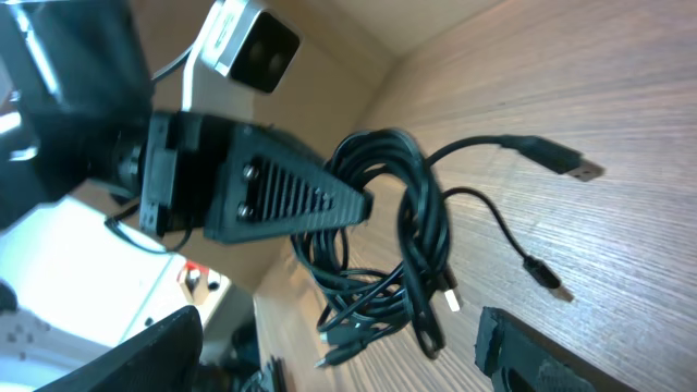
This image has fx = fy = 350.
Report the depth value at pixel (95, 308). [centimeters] 238 centimeters.
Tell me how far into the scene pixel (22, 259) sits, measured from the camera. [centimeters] 225 centimeters.
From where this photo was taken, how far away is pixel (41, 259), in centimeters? 227 centimeters.
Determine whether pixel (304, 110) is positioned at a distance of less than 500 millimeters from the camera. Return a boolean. False
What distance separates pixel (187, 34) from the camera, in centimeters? 88 centimeters.
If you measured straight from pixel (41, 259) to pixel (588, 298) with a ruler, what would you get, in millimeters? 2968 millimeters.
